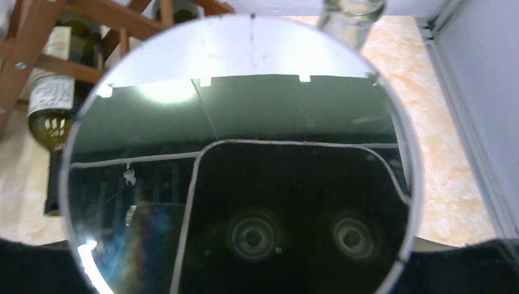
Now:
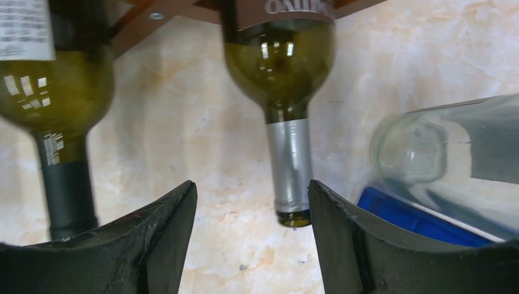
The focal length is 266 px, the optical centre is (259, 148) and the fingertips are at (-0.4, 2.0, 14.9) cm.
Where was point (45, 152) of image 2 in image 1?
[53, 161]
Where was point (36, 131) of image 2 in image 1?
[52, 148]
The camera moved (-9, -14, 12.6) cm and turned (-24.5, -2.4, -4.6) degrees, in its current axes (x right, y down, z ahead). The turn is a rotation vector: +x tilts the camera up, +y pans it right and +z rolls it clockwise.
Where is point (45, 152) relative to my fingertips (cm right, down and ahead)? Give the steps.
In image 1: (53, 161)
Lens distortion: small
Without the rotation = (53, 161) rotated by (24.5, 2.4, 4.6) degrees = (58, 26)
Shift in y = 26 - 152 = -126 px
Pixels from centre = 26 - 148 = -122 px
Depth = (focal length · move down - pixels from centre · move ahead) / shift = (266 · (-14) - (-122) · 12.6) / (-126) = (-3724 - (-1537.2)) / (-126) = -2186.8 / (-126) = 17.4 cm
Right of the camera ≈ -14.3 cm
Down from the camera ≈ 0.3 cm
Offset = (right, down, depth) - fingertips = (-14.3, 0.3, 17.4) - (-0.4, 2.0, 14.9) = (-13.9, -1.7, 2.5) cm
If I closed now, would that point be between the fingertips? no
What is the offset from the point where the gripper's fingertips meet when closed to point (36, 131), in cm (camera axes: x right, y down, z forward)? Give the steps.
In image 1: (52, 148)
Lens distortion: small
Without the rotation = (52, 148) rotated by (24.5, 2.4, 4.6) degrees = (53, 10)
Shift in y = 10 - 131 = -121 px
Pixels from centre = 10 - 148 = -138 px
Depth = (focal length · move down - pixels from centre · move ahead) / shift = (266 · (-14) - (-138) · 12.6) / (-121) = (-3724 - (-1738.8)) / (-121) = -1985.2 / (-121) = 16.4 cm
Right of the camera ≈ -14.0 cm
Down from the camera ≈ -1.1 cm
Offset = (right, down, depth) - fingertips = (-14.0, -1.1, 16.4) - (-0.4, 2.0, 14.9) = (-13.6, -3.1, 1.5) cm
If I closed now, would that point be between the fingertips? no
